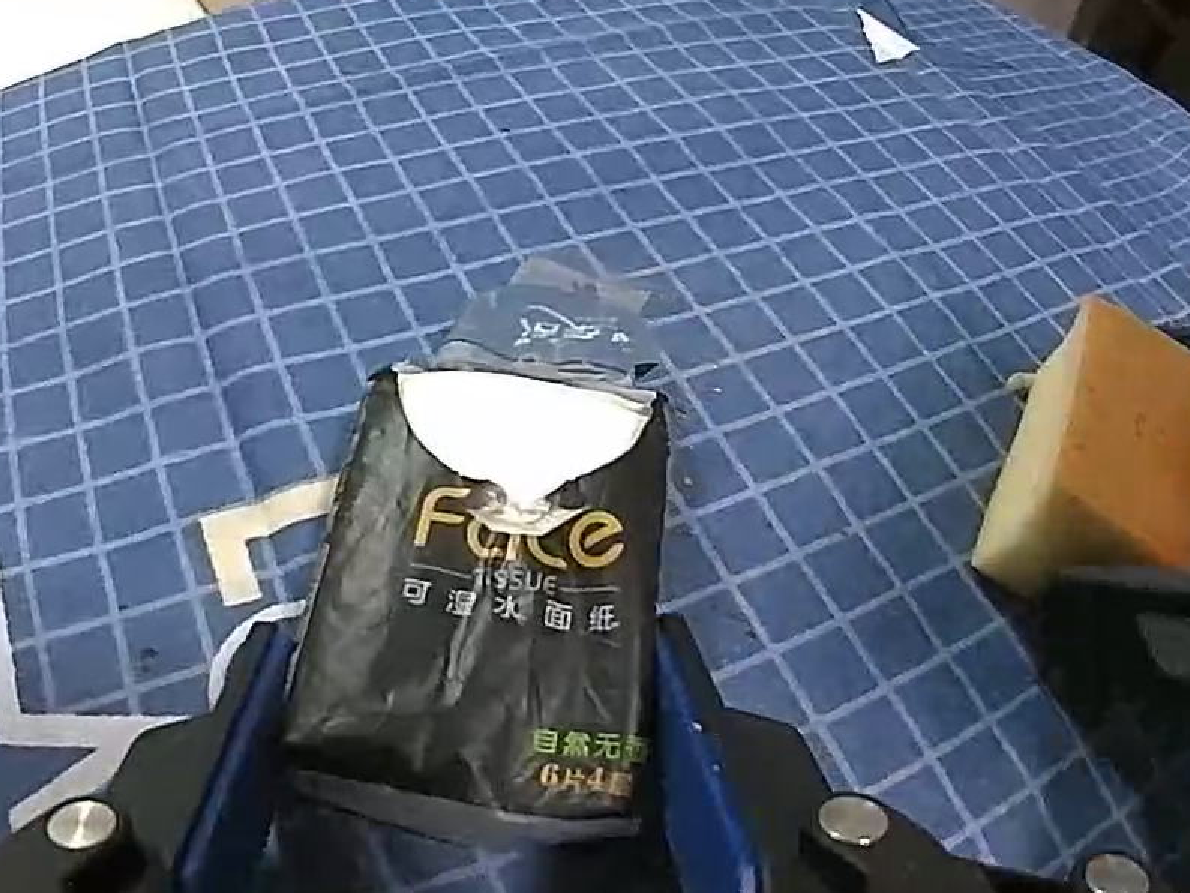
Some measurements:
Operator: Cropping steadily from the right border, which object starts losing pixels first: the sponge or the black tissue pack?
Robot: The sponge
Operator: If I poke the right side of the sponge, as seen in the image, does it move closer to the black tissue pack?
Robot: Yes
